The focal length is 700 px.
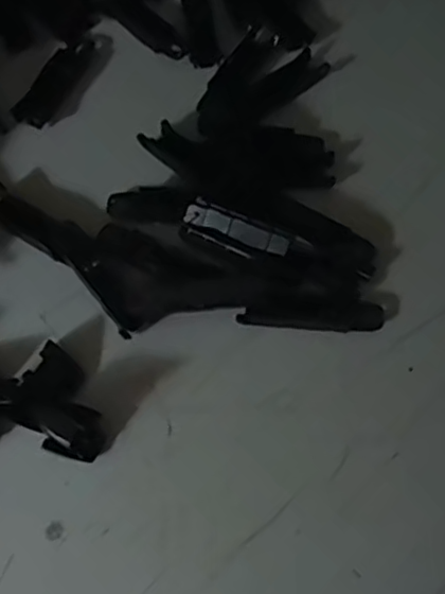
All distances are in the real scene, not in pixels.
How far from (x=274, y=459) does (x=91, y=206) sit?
0.506 ft

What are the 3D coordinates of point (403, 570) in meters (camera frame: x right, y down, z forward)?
(0.071, 0.107, 0.272)

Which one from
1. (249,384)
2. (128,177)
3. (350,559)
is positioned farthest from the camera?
(128,177)

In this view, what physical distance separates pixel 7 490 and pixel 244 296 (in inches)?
5.12

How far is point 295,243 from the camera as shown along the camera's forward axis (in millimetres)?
315

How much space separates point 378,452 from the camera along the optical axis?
29.6cm

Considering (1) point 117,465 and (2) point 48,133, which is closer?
(1) point 117,465

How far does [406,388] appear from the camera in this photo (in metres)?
0.307

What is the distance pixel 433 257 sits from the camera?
0.333 m

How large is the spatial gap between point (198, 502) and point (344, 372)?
84 mm

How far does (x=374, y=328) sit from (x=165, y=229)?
0.354ft

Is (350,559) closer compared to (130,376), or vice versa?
(350,559)

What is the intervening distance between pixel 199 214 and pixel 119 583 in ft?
0.525

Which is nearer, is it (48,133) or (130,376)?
(130,376)

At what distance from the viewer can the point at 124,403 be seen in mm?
305

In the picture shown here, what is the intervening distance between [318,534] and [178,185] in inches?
6.86

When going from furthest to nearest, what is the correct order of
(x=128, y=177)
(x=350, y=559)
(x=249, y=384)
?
(x=128, y=177)
(x=249, y=384)
(x=350, y=559)

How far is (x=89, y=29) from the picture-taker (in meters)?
0.409

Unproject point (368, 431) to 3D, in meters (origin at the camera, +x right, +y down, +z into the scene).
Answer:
(0.063, 0.058, 0.299)

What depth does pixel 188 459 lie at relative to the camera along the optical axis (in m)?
0.295

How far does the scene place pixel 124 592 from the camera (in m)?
0.272

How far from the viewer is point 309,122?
368 mm

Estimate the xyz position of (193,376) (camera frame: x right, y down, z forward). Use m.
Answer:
(-0.013, 0.035, 0.308)
